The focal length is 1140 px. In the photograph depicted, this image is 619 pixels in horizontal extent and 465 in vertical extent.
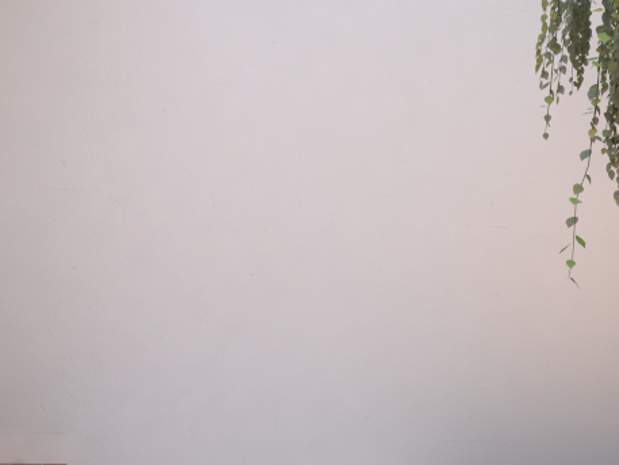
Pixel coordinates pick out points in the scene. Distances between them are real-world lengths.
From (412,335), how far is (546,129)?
39.0 inches

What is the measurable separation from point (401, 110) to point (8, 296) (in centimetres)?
153

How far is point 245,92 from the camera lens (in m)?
4.57

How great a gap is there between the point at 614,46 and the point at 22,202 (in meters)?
2.65

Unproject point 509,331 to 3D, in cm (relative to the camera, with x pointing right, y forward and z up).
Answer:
(80, 466, -40)

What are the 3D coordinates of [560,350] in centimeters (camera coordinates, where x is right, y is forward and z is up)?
(102, 468, -49)

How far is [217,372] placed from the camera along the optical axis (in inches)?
181

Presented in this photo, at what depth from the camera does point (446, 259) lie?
463cm

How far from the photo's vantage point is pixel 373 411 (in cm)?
463

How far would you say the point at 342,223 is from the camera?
4603mm

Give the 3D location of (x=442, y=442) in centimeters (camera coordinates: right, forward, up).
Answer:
(53, 466, -85)

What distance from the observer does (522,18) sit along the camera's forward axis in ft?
15.2

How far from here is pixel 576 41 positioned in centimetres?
267

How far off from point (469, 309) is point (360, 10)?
125cm

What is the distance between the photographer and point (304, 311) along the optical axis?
15.1 feet

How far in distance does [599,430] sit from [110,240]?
2.05 m

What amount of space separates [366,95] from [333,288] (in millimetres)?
755

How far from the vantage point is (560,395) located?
15.4 feet
